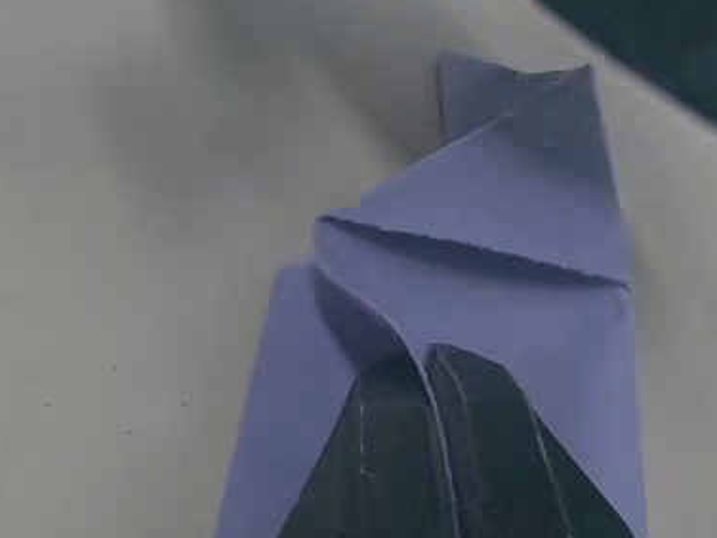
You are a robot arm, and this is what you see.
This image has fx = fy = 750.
**Question:** Tell me which of point (351, 514) and point (599, 201) sits nearer to the lens. Answer in a sentence.
**Answer:** Point (351, 514) is nearer the lens.

**Question:** Judging from the image, how far is point (599, 201) from point (351, 514)? Tell me briefly.
**Answer:** roughly 3.7 inches

**Question:** Let me know whether point (298, 426) is farther from the camera than 9.4 inches.
**Answer:** no

**Question:** Okay, point (300, 86) versus point (140, 376): which one's closer to the camera? Answer in a sentence.
**Answer:** Point (140, 376) is closer to the camera.

**Question:** Give me the depth of point (414, 111). Answer in a sentence.
**Answer:** The camera is 6.0 inches from point (414, 111).

